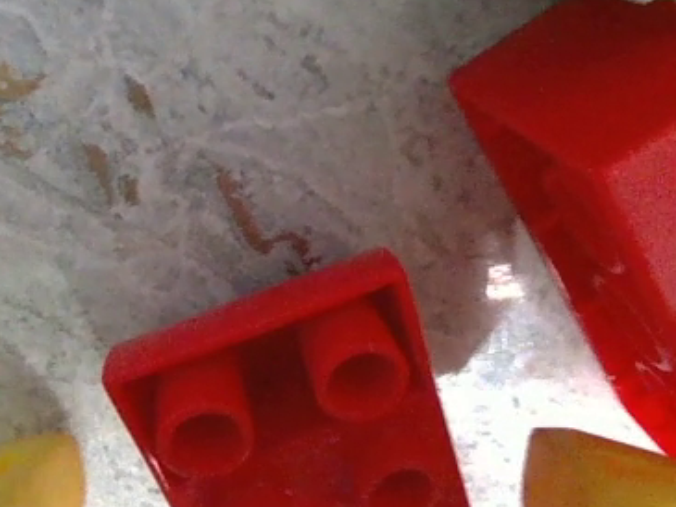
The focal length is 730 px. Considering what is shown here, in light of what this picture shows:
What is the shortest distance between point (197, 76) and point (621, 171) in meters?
0.043

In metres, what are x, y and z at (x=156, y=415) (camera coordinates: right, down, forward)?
(-0.018, 0.016, 0.071)

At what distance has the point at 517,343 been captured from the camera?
10.5 centimetres

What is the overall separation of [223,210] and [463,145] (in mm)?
30

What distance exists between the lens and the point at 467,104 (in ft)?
0.266

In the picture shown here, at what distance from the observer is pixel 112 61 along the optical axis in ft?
0.242

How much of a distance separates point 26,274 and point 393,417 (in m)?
0.045

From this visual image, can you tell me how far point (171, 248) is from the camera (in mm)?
86

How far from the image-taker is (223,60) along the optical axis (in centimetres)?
7.7

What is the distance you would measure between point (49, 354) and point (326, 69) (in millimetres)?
48

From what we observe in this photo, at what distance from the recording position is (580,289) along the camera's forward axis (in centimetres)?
8.9

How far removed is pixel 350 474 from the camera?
0.261 feet

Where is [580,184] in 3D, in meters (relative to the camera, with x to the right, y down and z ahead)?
(0.022, -0.006, 0.066)

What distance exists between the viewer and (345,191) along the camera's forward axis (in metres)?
0.088

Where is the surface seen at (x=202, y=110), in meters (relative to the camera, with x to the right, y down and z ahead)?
(-0.015, -0.016, 0.079)

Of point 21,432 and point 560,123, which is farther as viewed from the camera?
point 21,432

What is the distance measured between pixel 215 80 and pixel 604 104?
0.129ft

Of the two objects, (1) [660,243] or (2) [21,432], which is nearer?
(1) [660,243]

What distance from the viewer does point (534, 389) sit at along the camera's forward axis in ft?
0.361

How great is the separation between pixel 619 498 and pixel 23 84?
2.88 inches
